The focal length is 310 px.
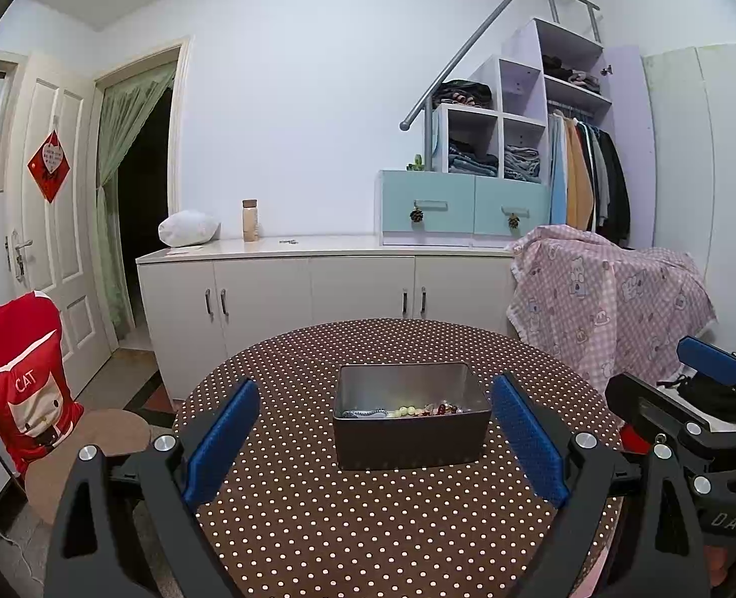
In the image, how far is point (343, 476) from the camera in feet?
0.837

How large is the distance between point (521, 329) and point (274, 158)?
53.96 inches

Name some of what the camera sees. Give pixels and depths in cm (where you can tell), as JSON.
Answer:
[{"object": "dark metal tin", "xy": [411, 442], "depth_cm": 25.0}, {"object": "round table", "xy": [374, 550], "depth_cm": 17.8}, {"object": "chair", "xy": [22, 384]}]

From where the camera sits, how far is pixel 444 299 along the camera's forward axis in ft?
3.737

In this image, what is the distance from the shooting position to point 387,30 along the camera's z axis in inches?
45.63

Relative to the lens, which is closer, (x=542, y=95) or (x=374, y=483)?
(x=374, y=483)

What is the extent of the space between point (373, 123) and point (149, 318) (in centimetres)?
136.0

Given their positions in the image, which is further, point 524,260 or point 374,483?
point 524,260

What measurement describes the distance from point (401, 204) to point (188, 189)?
3.767ft

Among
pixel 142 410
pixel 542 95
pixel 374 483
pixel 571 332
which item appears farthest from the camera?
pixel 142 410

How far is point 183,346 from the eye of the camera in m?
1.152

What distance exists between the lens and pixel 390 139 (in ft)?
4.450

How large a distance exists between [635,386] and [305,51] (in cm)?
175.9

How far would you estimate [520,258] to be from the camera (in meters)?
1.090

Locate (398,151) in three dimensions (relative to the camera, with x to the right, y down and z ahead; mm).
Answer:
(142, -712, 1373)

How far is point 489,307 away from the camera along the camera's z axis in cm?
115.9

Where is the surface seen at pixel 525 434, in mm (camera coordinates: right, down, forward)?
(48, 42, 80)

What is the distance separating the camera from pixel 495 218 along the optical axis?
1.151 m
